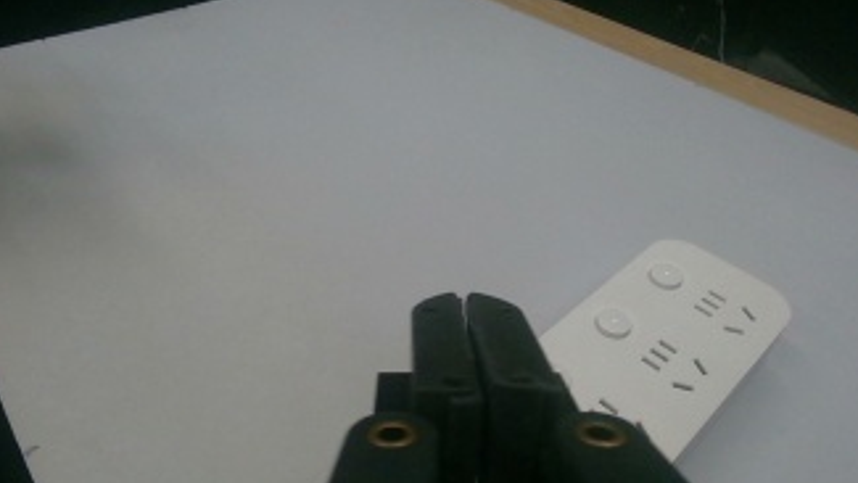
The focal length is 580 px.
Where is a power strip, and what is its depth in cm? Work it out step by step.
Location: (663, 339)
Endpoints: (601, 285), (730, 391)
Apparent span = √((730 - 601)² + (391 - 285)²) = 167 px
Physical span ≈ 6.5 cm
Depth = focal length × physical span / apparent span = 580 × 6.5 / 167 = 22.6 cm
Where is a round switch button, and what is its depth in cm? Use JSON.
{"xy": [613, 323], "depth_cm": 23.5}
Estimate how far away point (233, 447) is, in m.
0.231
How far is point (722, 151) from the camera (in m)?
0.384
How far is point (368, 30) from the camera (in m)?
0.515
